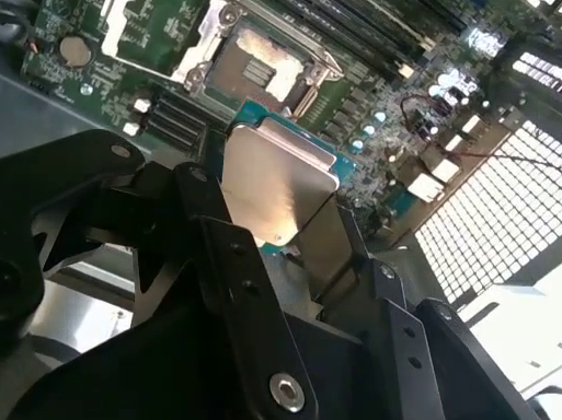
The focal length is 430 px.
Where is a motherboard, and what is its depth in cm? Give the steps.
Position in the image: (362, 37)
Edges: (23, 71), (489, 71)
Apparent span = 489 - 23 = 466 px
Physical span: about 32.9 cm
Depth = focal length * physical span / apparent span = 430 * 32.9 / 466 = 30.4 cm
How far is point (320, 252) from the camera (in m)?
0.142
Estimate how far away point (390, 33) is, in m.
0.284
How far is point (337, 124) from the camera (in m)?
0.323
